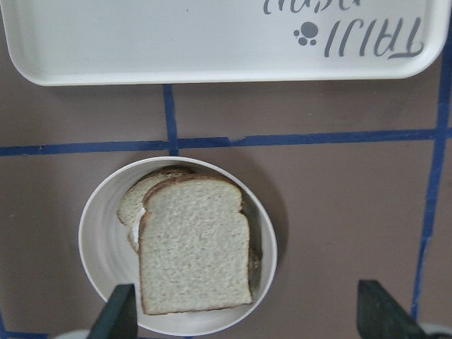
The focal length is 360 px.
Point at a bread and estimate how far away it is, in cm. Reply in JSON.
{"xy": [194, 225], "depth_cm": 33.2}
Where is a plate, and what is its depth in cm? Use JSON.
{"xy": [110, 262], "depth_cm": 39.0}
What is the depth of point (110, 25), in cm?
32.5
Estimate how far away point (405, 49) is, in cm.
30.5
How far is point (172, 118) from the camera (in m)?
0.346
